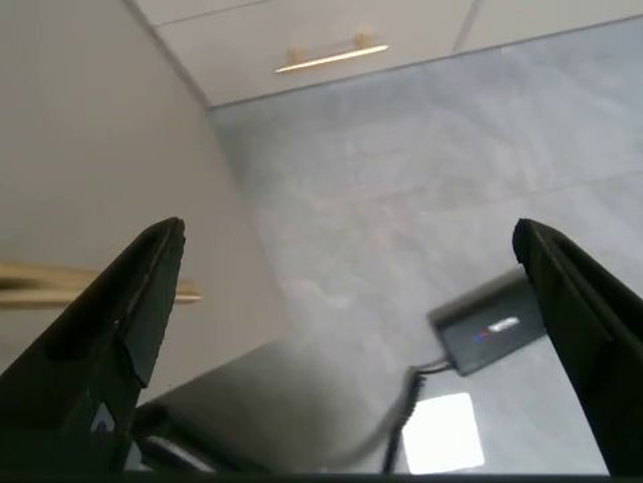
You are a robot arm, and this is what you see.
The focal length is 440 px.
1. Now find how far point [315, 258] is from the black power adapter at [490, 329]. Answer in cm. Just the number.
32
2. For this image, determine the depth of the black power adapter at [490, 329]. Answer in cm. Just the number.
73
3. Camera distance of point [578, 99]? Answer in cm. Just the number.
82
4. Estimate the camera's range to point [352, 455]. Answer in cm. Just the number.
78
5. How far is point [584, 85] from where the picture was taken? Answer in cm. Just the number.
82
